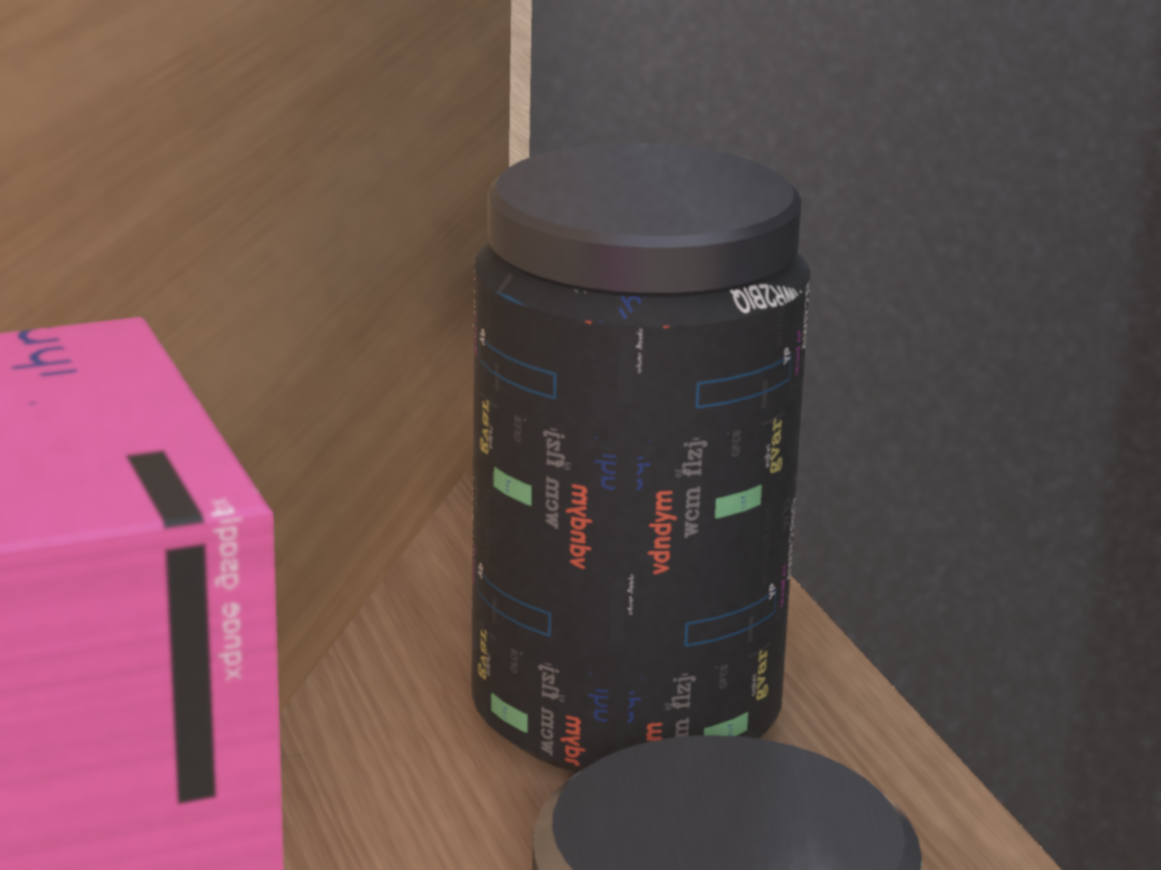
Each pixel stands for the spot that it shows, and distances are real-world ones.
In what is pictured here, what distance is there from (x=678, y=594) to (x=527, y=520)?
0.133ft

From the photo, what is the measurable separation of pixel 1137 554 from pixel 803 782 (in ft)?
0.647

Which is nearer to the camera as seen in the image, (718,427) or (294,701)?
(718,427)

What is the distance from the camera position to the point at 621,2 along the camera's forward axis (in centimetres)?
106.5

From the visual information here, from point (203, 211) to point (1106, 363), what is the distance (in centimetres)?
29.0

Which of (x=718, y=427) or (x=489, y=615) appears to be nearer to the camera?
(x=718, y=427)

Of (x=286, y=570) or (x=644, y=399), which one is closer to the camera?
(x=644, y=399)

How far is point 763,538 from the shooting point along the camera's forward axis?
0.600 metres

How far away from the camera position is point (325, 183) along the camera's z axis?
2.053ft

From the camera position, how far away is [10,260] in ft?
1.525

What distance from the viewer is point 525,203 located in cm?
57.8

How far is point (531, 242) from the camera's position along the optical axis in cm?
57.0

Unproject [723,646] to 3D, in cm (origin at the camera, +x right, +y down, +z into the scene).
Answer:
(3.5, 5.2, 60.4)

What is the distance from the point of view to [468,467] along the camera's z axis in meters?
0.787

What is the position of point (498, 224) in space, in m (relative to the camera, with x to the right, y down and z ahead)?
(-0.019, -0.050, 0.581)

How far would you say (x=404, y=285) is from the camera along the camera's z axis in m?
0.699

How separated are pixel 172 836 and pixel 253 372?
0.925 ft

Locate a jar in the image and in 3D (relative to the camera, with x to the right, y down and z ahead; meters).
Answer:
[635, 448], at (0.013, 0.003, 0.575)
